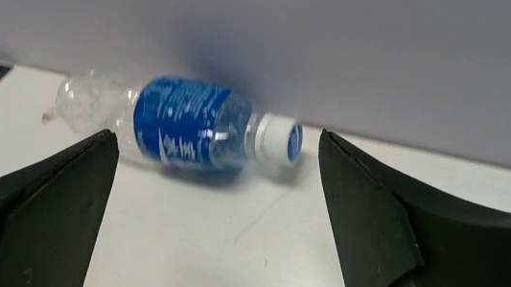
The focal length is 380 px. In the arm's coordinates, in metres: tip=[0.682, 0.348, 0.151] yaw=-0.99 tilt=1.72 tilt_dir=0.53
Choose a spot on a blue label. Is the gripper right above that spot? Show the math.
Blue label: pixel (176, 109)
Spot straight below the gripper: (284, 264)
Gap right in the picture ≈ -0.048 m
Gap up in the picture ≈ 0.080 m
Picture right, in the arm's axes = (cos(yaw), sin(yaw)) = (cos(-0.99), sin(-0.99)) = (0.549, -0.836)
Picture up, in the arm's axes = (-sin(yaw), cos(yaw)) = (0.836, 0.549)
Move = gap right × picture right + gap up × picture up = -0.048 × (0.549, -0.836) + 0.080 × (0.836, 0.549) = (0.041, 0.084) m
Goal = tip + move = (0.682, 0.348) + (0.041, 0.084) = (0.723, 0.432) m
Distance to move = √(0.041² + 0.084²) = 0.093 m
Lined up (within 0.02 m)? 0.093 ≥ 0.02, so no
